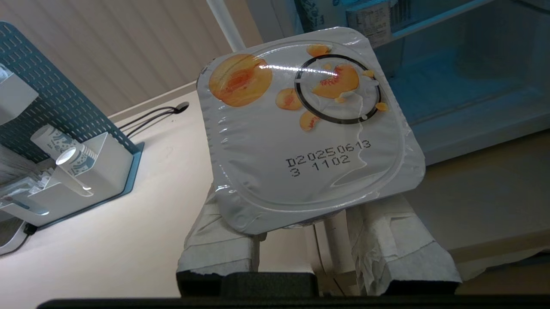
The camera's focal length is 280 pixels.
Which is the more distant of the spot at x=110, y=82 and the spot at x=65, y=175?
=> The spot at x=110, y=82
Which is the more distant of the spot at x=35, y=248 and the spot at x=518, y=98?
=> The spot at x=35, y=248
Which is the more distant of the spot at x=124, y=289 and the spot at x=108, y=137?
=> The spot at x=108, y=137
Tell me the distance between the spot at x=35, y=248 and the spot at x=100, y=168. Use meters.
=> 0.28 meters
